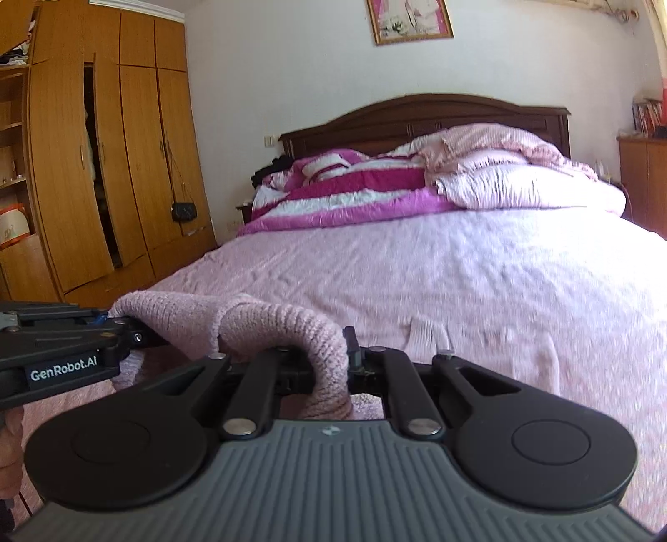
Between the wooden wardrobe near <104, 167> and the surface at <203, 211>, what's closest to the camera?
the wooden wardrobe near <104, 167>
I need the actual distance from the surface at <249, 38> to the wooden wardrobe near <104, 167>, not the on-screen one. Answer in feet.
approximately 5.2 ft
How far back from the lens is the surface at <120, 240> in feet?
approximately 6.3 ft
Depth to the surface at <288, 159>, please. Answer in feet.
approximately 7.6 ft
